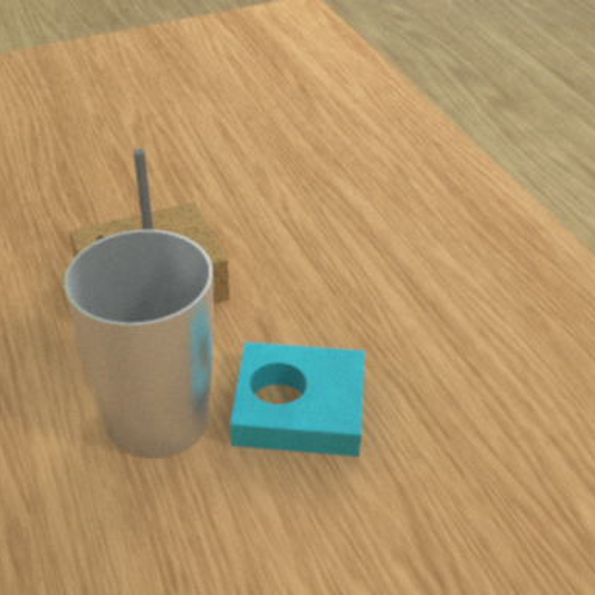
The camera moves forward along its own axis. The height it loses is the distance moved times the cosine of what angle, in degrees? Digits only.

49

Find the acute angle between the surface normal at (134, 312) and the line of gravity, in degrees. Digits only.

86

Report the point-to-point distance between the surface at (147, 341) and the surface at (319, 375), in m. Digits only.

0.13

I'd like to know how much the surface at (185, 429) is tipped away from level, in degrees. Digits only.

84

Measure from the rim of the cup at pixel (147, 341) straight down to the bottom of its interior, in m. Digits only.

0.11

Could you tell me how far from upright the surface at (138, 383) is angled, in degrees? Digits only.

3

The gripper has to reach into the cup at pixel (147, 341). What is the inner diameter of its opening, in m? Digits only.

0.07

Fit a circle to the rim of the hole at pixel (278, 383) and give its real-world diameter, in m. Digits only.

0.03

